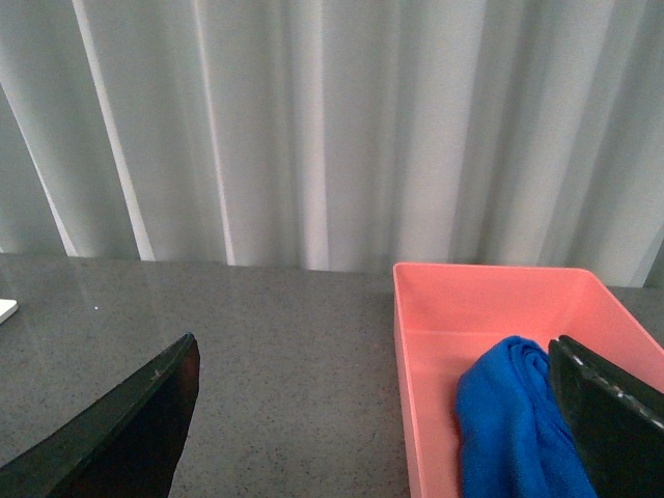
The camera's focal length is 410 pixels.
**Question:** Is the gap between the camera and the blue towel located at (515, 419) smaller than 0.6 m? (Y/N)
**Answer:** Y

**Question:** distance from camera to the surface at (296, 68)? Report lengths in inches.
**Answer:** about 22.2 in

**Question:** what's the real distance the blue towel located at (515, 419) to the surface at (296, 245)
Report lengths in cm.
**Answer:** about 46.1 cm

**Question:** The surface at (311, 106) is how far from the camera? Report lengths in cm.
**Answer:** about 56.7 cm

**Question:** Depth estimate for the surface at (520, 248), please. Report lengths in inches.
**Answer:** about 25.4 in

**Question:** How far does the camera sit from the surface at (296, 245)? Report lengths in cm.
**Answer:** about 72.0 cm

